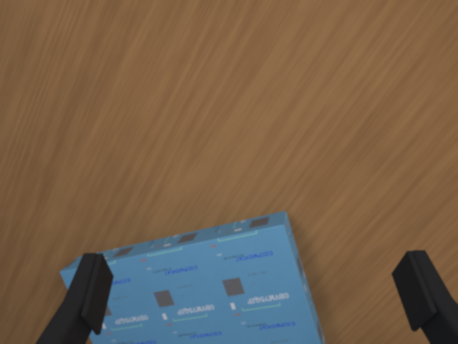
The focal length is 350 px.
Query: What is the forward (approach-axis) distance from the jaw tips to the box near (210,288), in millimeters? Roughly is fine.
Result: 58
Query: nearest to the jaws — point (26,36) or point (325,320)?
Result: point (325,320)
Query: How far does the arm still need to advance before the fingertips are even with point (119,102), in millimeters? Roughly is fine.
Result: 162
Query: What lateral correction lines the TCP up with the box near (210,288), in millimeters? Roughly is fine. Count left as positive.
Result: 23
